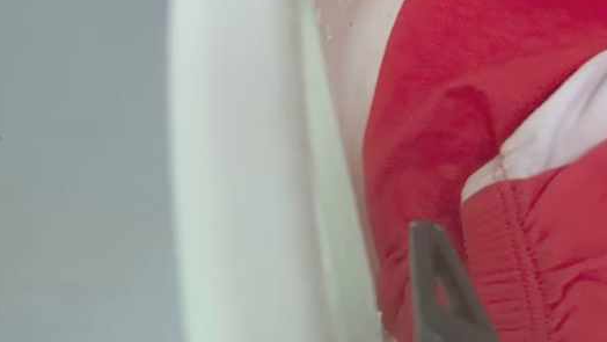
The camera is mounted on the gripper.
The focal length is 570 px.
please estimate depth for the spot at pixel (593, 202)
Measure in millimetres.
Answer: ~161 millimetres.
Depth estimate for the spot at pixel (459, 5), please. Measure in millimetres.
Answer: ~197 millimetres.
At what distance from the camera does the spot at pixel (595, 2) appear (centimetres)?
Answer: ~17.9 centimetres.
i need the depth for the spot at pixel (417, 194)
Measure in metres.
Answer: ~0.194 metres.
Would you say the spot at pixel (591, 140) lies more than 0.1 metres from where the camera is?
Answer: Yes.
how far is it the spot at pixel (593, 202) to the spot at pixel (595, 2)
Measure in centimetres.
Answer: ~6.9 centimetres.
